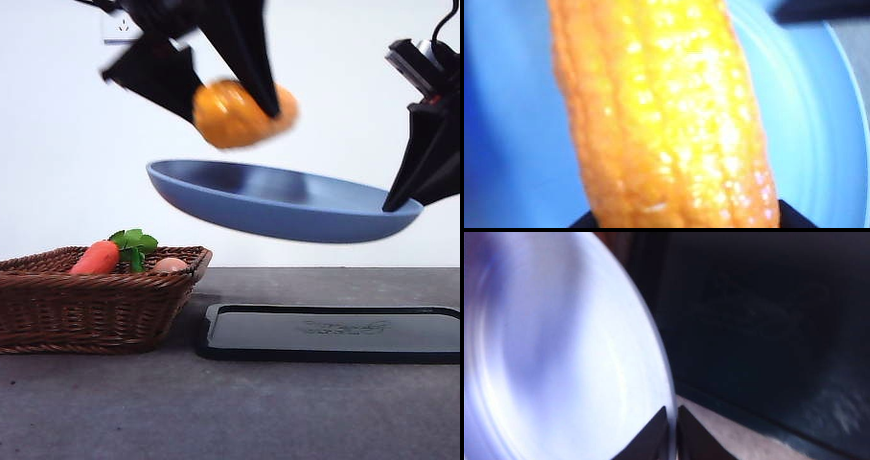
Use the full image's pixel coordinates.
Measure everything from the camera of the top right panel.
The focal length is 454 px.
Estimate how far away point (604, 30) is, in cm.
9.3
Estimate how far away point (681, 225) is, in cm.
8.9
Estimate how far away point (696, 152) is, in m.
0.090
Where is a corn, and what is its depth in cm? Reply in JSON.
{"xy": [663, 114], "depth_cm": 9.0}
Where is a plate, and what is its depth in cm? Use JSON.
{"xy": [807, 154], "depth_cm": 32.0}
